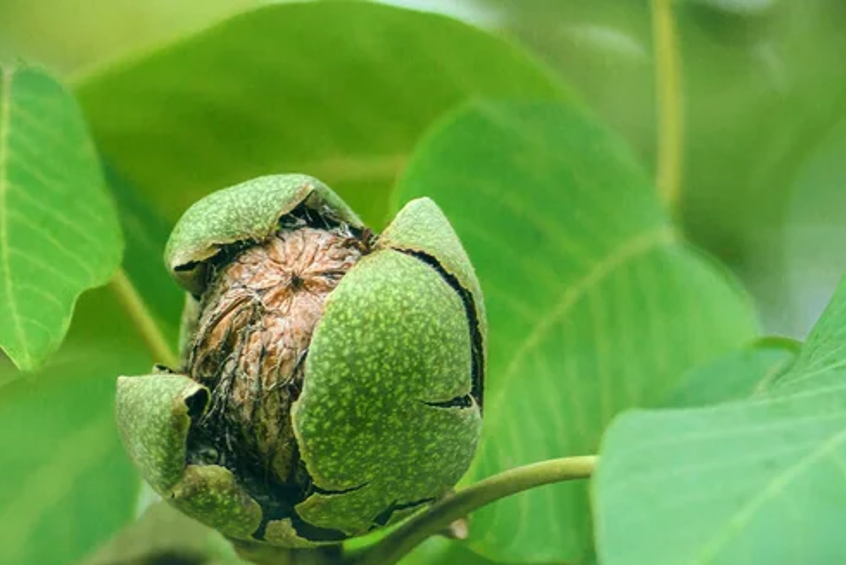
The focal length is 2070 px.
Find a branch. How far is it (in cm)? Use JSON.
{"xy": [430, 526], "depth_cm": 29.4}
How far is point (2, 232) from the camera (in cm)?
31.3
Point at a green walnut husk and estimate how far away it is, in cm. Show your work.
Location: (311, 365)
Opposite edges: (214, 527), (418, 199)
Span in the image = √((418 - 214)² + (527 - 199)²) = 386 px
Physical span ≈ 5.2 cm
Depth = focal length × physical span / span in the image = 2070 × 5.2 / 386 = 27.9 cm
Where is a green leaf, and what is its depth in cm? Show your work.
Location: (567, 299)
Opposite edges: (546, 106), (587, 552)
Span in the image = √((587 - 546)² + (552 - 106)²) = 448 px
Physical span ≈ 7.8 cm
Depth = focal length × physical span / span in the image = 2070 × 7.8 / 448 = 36.0 cm
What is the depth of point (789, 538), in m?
0.235
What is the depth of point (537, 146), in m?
0.372
